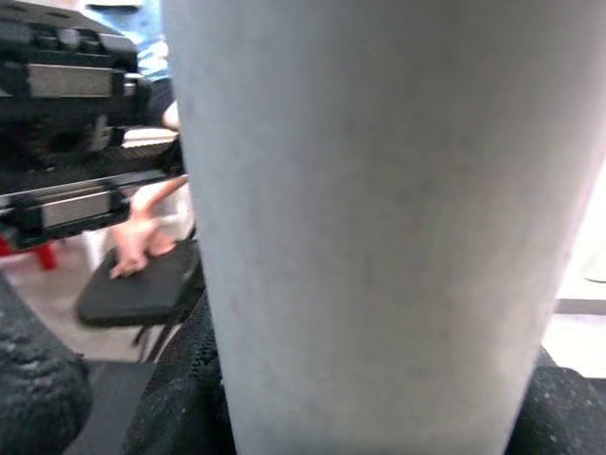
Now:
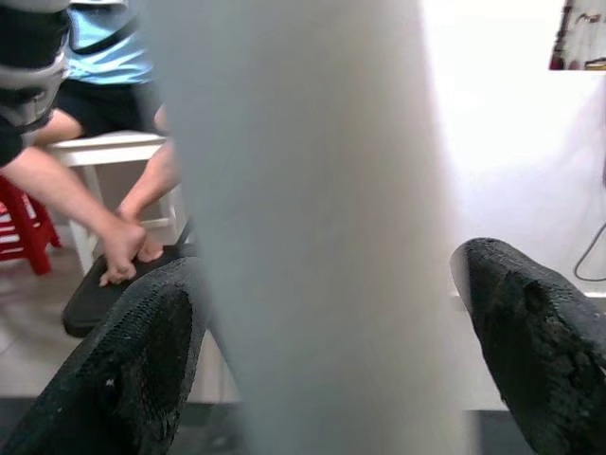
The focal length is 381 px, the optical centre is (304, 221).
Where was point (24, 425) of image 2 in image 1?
on the gripper
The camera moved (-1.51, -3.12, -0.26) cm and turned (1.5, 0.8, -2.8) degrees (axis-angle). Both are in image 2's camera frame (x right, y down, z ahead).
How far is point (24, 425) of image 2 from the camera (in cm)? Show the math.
Match in image 1: it moves with the camera, so can't triangulate
Depth ≈ 5.1 cm
